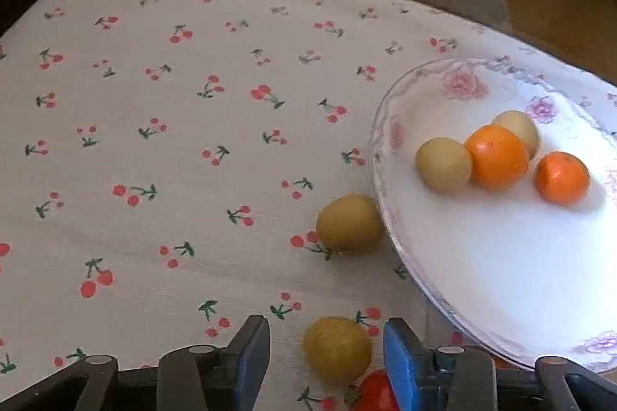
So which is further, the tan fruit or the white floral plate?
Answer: The white floral plate.
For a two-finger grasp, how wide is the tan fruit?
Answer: 2.7 centimeters.
